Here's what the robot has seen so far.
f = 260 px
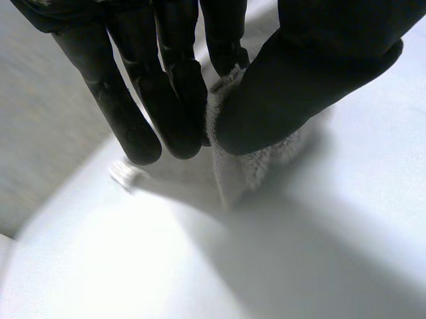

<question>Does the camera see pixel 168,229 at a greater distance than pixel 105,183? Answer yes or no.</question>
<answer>No</answer>
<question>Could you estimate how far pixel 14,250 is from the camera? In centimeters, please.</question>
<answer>Approx. 54.2 centimeters</answer>
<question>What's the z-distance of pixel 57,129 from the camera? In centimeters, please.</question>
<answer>Approx. 60.2 centimeters</answer>
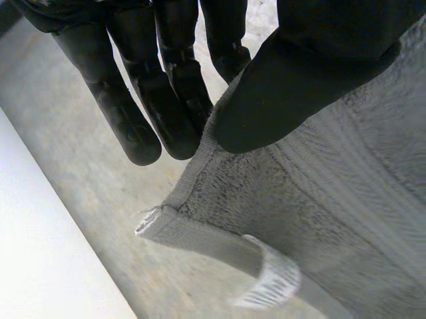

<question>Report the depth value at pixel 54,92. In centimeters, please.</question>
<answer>Approx. 74.0 centimeters</answer>
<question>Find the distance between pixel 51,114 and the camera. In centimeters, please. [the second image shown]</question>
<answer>Approx. 73.7 centimeters</answer>
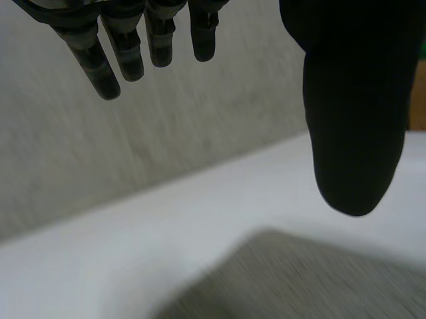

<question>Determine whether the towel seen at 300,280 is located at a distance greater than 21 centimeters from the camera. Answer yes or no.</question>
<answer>Yes</answer>
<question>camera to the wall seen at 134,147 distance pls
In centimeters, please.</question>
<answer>Approx. 64.5 centimeters</answer>
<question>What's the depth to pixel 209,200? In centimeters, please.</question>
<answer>Approx. 56.2 centimeters</answer>
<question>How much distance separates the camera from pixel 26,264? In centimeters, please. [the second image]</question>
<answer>Approx. 53.4 centimeters</answer>
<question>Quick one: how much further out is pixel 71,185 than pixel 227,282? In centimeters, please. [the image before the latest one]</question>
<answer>Approx. 17.0 centimeters</answer>
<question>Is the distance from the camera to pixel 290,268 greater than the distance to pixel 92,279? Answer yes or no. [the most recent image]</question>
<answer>No</answer>
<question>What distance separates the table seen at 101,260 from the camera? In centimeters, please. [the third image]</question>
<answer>Approx. 44.2 centimeters</answer>
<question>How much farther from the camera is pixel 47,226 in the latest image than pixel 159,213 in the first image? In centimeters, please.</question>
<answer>28.2 centimeters</answer>
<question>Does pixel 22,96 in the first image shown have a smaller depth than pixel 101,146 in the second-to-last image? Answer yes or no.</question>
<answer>Yes</answer>
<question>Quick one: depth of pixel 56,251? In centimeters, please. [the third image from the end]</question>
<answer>Approx. 40.4 centimeters</answer>
